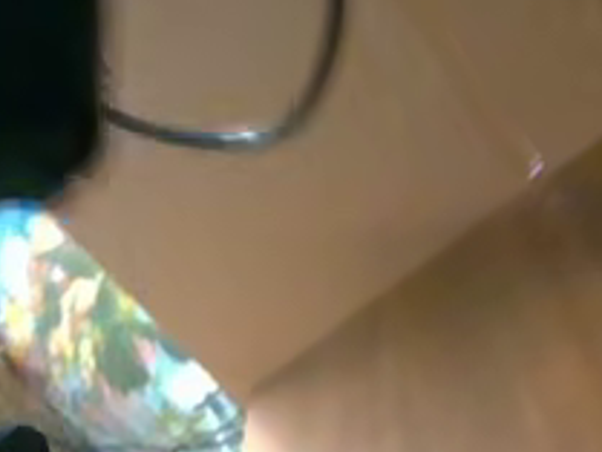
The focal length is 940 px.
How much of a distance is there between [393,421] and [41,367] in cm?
201.3

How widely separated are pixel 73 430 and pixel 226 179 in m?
1.752

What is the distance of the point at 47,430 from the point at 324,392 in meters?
1.765

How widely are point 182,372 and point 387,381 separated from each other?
73.21 inches

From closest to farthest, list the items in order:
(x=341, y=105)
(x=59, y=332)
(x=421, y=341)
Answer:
1. (x=421, y=341)
2. (x=341, y=105)
3. (x=59, y=332)

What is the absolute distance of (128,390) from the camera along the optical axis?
2.655m

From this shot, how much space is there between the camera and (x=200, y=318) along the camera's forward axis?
0.994 metres

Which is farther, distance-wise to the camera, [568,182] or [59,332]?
[59,332]

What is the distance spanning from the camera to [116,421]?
262.1 cm

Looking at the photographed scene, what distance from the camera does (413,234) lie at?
960 mm

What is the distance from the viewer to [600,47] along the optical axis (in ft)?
2.900

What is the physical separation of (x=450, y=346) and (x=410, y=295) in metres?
0.149

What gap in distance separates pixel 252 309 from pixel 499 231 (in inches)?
10.37

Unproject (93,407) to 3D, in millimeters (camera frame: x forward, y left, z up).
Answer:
(2626, 508, -458)

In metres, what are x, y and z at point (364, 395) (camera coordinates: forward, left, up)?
(0.840, -0.058, -0.147)

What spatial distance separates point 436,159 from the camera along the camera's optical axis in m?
0.933

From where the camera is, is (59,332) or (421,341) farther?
(59,332)

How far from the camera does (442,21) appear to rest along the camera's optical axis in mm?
883

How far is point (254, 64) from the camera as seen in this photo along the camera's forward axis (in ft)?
2.969

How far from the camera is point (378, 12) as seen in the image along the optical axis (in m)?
0.884

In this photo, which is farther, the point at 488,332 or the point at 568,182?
the point at 568,182

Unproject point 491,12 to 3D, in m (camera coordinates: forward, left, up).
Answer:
(0.879, -0.182, 0.206)

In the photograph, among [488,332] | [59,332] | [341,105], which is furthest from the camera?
[59,332]
